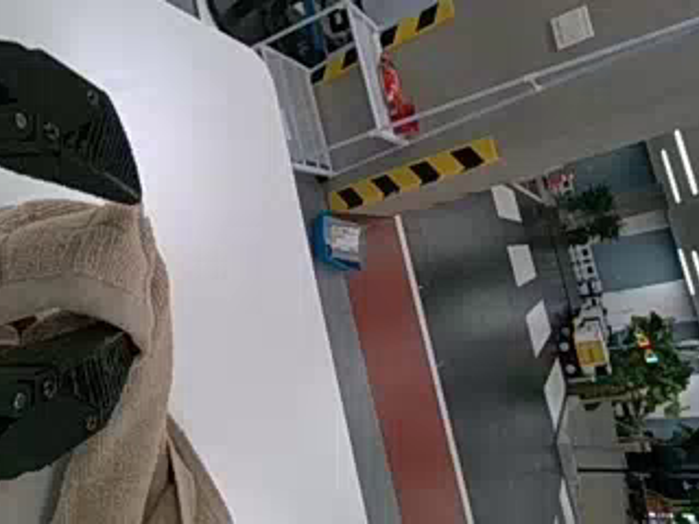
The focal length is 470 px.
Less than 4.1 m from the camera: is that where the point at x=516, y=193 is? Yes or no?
No
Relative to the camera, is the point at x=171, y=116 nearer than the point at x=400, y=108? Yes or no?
Yes
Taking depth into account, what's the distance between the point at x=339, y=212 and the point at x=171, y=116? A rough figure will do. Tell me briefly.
Roughly 2.0 m.
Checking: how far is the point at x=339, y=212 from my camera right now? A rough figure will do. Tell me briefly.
2.4 m, roughly.
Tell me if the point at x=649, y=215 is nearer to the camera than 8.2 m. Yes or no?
No
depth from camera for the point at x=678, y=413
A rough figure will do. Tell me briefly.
It's roughly 7.6 m from the lens.
